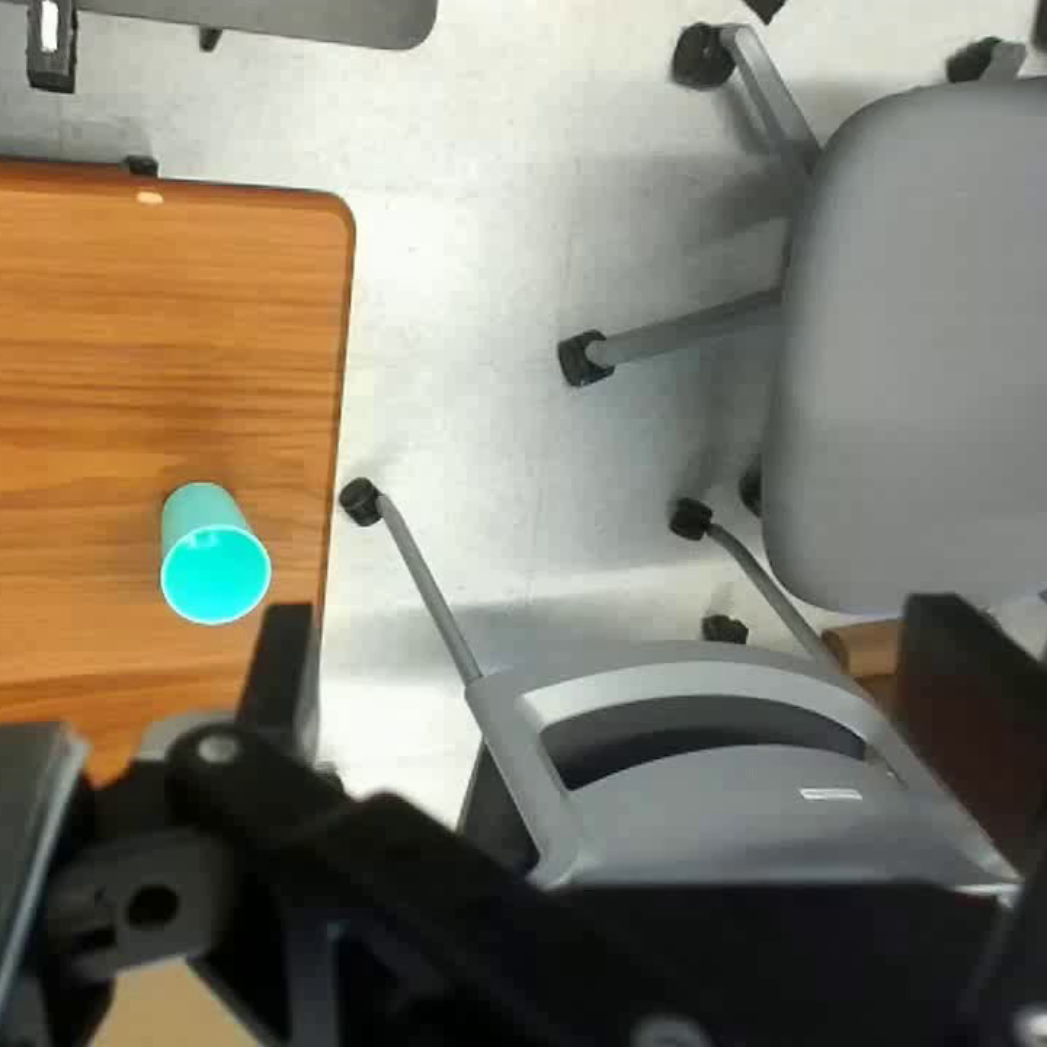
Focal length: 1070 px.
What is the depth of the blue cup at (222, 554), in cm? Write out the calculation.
Actual size ≈ 4.5 cm
Endpoints: (162, 554), (266, 554)
Size in pixels = 266 - 162 = 104 px
Depth = focal length × actual size / size in pixels = 1070 × 4.5 / 104 = 46.3 cm
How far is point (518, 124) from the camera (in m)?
1.227
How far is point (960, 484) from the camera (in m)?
0.953
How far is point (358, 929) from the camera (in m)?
0.088
